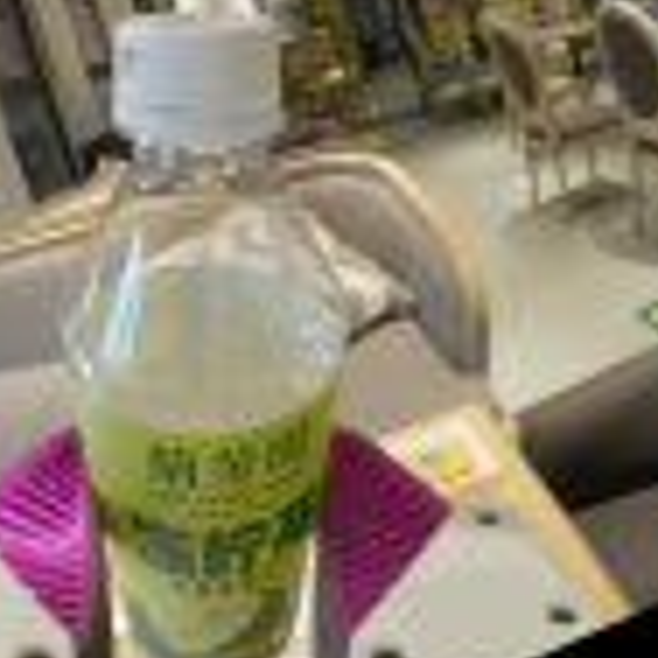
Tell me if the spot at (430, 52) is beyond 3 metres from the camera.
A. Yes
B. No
A
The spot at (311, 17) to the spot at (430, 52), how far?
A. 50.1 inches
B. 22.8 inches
A
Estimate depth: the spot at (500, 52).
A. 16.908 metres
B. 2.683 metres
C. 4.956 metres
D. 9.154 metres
B
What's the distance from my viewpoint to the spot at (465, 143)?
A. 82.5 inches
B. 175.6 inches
B
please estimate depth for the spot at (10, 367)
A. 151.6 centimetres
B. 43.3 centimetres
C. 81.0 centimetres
A
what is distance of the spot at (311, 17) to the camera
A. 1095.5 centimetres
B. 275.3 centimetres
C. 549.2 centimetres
C
